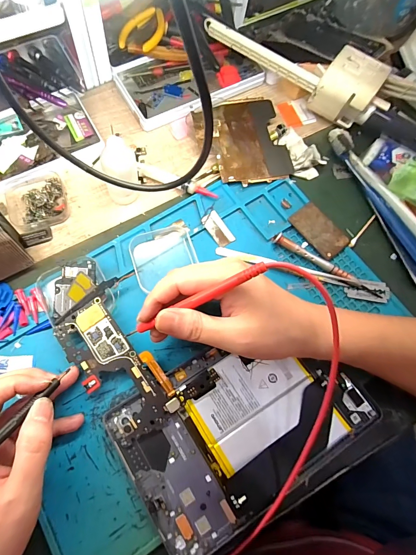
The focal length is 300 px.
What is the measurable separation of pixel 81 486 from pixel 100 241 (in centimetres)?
22.7

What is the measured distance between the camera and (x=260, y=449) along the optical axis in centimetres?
26.4

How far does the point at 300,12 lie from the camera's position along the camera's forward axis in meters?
0.458

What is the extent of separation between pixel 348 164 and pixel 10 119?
0.408 metres

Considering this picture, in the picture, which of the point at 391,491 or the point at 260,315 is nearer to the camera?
the point at 260,315

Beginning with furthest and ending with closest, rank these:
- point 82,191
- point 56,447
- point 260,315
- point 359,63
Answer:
point 359,63 > point 82,191 > point 56,447 > point 260,315

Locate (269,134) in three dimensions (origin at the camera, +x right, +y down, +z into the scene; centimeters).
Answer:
(7.0, -17.1, 37.6)

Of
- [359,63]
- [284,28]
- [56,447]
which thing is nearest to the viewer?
[56,447]

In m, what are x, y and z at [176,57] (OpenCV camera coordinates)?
(-0.043, -0.286, 0.390)

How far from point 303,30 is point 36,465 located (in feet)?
1.914

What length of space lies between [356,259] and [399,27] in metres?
0.333

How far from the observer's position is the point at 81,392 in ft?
0.860

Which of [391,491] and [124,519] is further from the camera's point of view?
[391,491]

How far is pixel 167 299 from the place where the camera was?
0.229 meters

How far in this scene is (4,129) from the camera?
0.337 metres

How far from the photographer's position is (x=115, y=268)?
299 mm

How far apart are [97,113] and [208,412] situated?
370mm

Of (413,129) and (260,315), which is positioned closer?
(260,315)

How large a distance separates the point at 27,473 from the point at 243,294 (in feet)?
0.605

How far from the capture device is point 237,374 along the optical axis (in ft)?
0.919

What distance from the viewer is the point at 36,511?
184mm

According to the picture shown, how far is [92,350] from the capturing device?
0.258m

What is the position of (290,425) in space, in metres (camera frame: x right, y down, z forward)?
(0.067, 0.127, 0.272)
